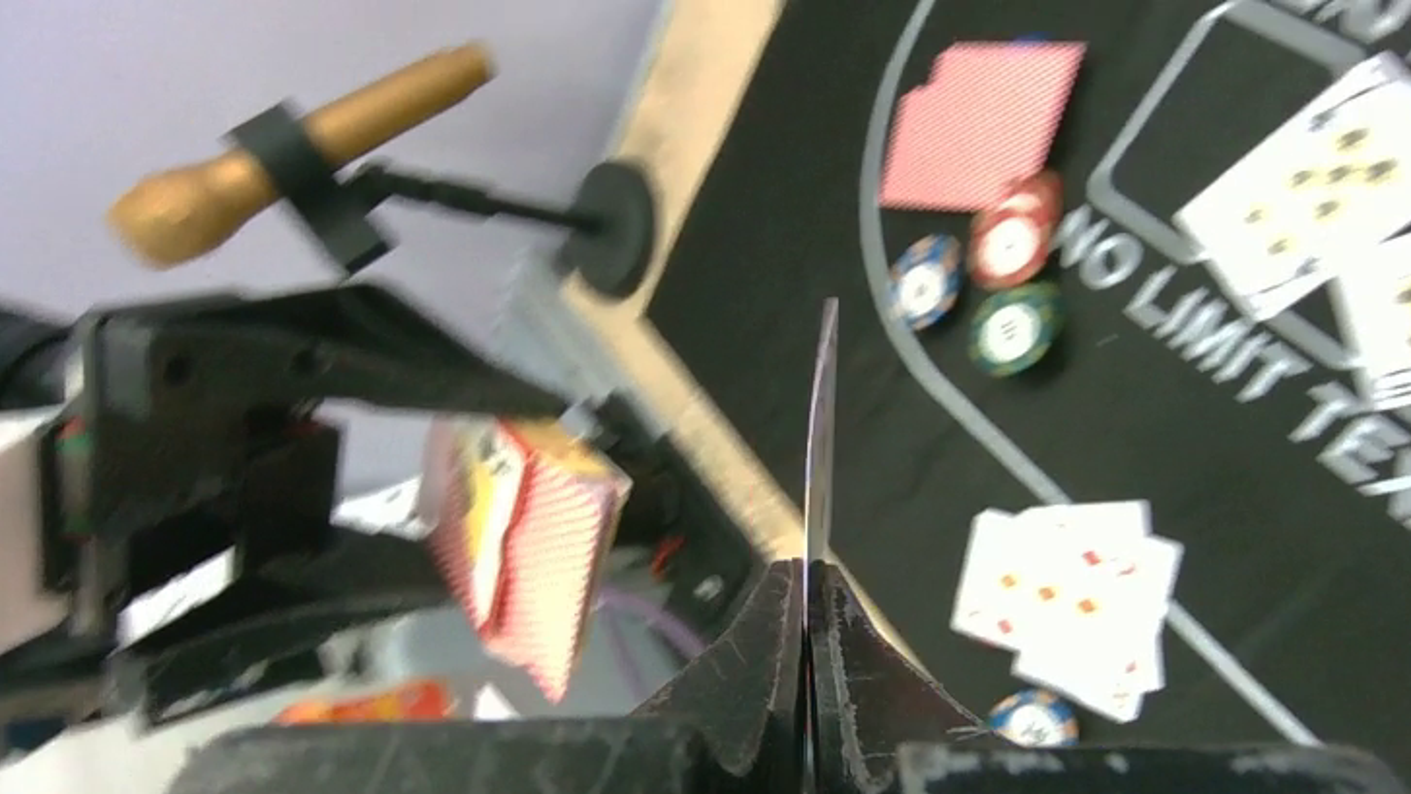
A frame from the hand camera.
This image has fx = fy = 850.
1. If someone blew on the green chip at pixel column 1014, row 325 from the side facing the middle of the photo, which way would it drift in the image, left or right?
right
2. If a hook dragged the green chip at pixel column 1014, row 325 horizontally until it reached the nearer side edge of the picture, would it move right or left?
right
